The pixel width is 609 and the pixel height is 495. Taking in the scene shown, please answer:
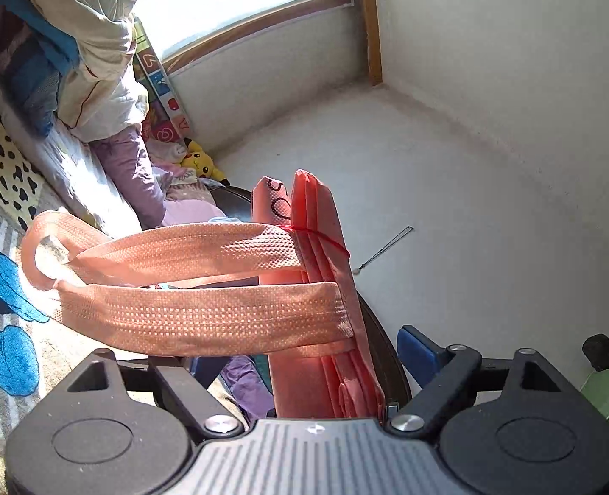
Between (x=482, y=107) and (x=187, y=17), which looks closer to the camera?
(x=187, y=17)

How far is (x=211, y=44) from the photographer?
5.342 feet

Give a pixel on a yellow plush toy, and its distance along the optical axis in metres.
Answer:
(199, 162), 1.937 metres

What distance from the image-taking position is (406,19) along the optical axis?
173.9cm

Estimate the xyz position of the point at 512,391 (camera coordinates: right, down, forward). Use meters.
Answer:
(0.052, 0.036, 0.061)

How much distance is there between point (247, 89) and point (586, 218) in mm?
2357

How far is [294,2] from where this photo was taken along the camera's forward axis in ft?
5.635

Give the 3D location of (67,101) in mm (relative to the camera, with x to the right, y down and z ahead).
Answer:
(-688, -424, 652)

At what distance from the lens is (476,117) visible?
177.5cm

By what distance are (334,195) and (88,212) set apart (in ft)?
4.625

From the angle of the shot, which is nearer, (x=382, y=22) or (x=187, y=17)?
(x=187, y=17)

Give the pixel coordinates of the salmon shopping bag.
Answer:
(318, 268)

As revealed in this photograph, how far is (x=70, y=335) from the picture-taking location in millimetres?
331

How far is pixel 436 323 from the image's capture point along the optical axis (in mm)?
1293

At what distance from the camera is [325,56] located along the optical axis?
214.6 centimetres

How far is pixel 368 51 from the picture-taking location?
85.83 inches

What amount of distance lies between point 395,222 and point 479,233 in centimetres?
45.7

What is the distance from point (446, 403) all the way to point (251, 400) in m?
0.851

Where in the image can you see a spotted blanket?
(4, 171)

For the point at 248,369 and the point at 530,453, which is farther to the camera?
the point at 248,369
